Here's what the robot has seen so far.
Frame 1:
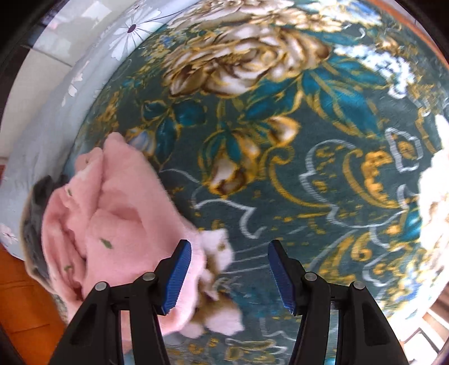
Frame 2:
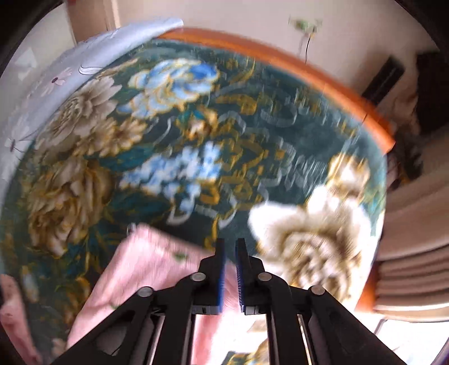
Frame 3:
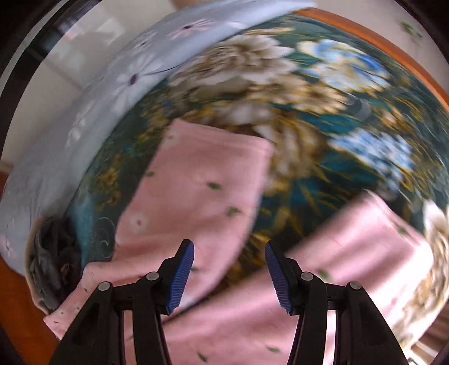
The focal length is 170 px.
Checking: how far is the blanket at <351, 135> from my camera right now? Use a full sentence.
The distance between the lens and the blanket at <351, 135> is 17.5cm.
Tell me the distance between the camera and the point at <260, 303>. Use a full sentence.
From the look of it, the point at <260, 303> is 15.1cm from the camera.
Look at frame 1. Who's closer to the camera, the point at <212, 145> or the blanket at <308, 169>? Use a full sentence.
Of the blanket at <308, 169> and the point at <212, 145>, the one nearer the lens is the blanket at <308, 169>.
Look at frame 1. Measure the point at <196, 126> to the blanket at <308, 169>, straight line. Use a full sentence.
A string stretched from the point at <196, 126> to the blanket at <308, 169> would measure 12.4cm.
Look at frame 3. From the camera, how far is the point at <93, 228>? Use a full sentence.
The depth at the point at <93, 228> is 28.4cm.
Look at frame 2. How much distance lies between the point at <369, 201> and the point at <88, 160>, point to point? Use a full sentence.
The vector from the point at <369, 201> to the point at <88, 160> has a length of 44.7cm.
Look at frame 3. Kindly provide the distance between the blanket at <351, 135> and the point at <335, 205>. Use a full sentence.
The vector from the blanket at <351, 135> to the point at <335, 205> has a length of 10.1cm.
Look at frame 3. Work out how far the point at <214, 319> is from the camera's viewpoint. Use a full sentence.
The depth of the point at <214, 319> is 15.9cm.
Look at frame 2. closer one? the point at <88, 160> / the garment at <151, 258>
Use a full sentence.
Between the point at <88, 160> and the garment at <151, 258>, the one that comes first in depth is the garment at <151, 258>.
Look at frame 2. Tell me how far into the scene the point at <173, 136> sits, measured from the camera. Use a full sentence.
Measured from the camera, the point at <173, 136> is 22.1cm away.
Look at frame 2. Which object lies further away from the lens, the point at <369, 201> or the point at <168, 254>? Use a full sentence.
Between the point at <369, 201> and the point at <168, 254>, the object deeper in the scene is the point at <369, 201>.
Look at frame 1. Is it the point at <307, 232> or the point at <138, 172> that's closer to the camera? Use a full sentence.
Comparing the point at <307, 232> and the point at <138, 172>, the smaller distance from the camera belongs to the point at <307, 232>.
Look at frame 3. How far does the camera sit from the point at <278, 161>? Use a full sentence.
The distance between the camera and the point at <278, 161> comes out to 19.7cm.
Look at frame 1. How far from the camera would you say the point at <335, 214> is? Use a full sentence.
The camera sees the point at <335, 214> at a depth of 12.6cm.
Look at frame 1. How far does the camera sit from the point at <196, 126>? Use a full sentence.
Looking through the camera, the point at <196, 126> is about 17.8cm away.
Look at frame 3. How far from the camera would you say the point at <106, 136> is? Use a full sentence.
The distance from the camera to the point at <106, 136> is 32.3cm.
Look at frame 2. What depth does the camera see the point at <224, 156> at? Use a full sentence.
The point at <224, 156> sits 21.7cm from the camera.
